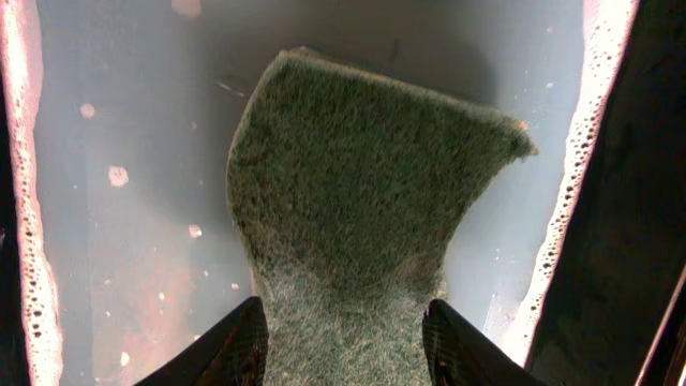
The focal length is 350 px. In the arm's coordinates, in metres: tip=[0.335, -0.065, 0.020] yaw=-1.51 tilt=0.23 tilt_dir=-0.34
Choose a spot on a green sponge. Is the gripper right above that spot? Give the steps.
Green sponge: at (363, 183)
Where the gripper would land: (341, 313)
Gap right in the image ≈ 0.006 m
Gap up in the image ≈ 0.037 m
Image right, in the arm's axes = (cos(yaw), sin(yaw)) = (cos(-1.51), sin(-1.51)) = (0.061, -0.998)
Image up, in the arm's axes = (-sin(yaw), cos(yaw)) = (0.998, 0.061)
Move = gap right × image right + gap up × image up = 0.006 × (0.061, -0.998) + 0.037 × (0.998, 0.061) = (0.037, -0.004) m
Goal = tip + move = (0.335, -0.065) + (0.037, -0.004) = (0.372, -0.069) m
Distance to move = √(0.037² + (-0.004)²) = 0.037 m
Lined up (within 0.02 m)? 0.037 ≥ 0.02, so no
